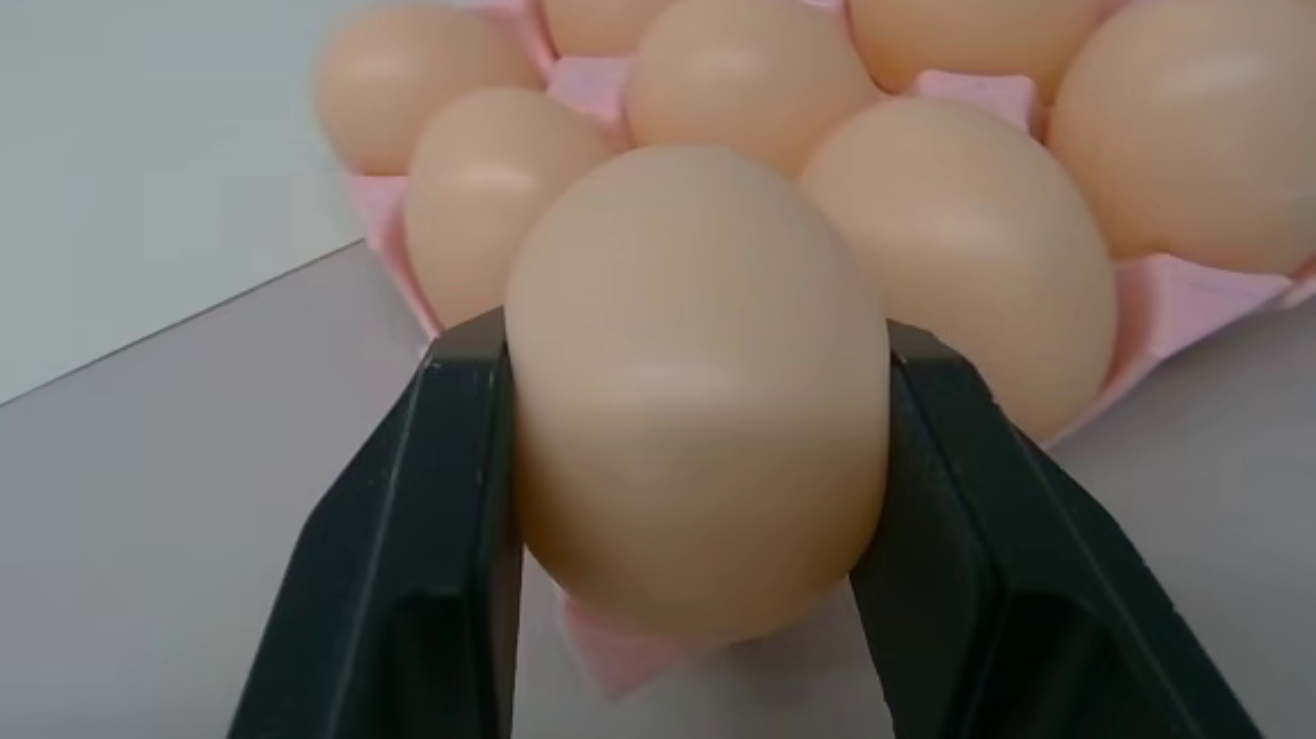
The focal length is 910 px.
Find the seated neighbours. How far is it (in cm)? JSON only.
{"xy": [966, 261], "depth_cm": 10.5}
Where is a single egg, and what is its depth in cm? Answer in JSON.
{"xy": [696, 383], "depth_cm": 7.3}
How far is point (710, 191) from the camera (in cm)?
8.6
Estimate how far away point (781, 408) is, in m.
0.073
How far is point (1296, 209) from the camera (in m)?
0.125
